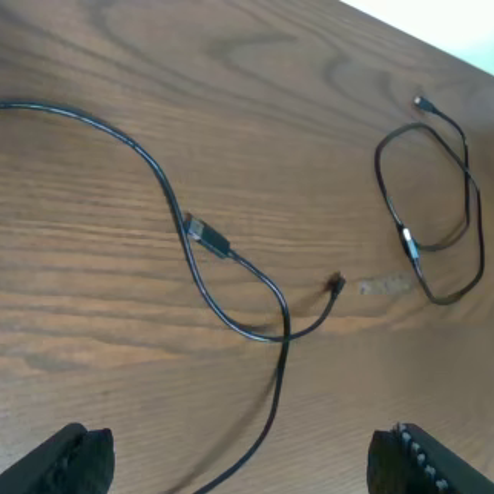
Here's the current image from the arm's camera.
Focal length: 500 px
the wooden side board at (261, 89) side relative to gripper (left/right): right
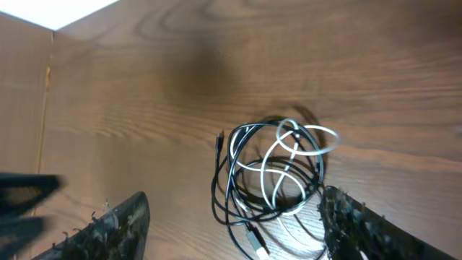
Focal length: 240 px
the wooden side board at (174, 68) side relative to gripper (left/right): left
